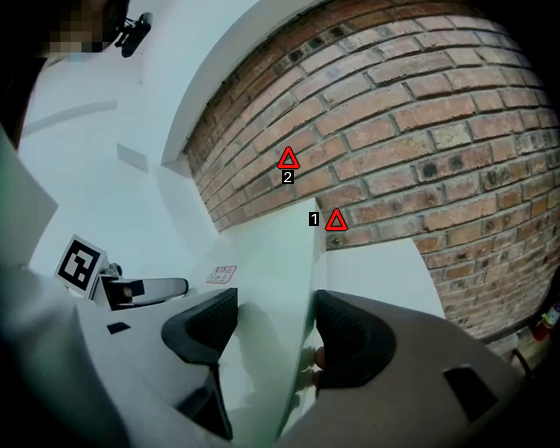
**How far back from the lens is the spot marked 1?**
33.5 cm

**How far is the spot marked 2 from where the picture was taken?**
34.3 cm

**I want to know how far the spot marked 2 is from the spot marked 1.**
21.4 cm

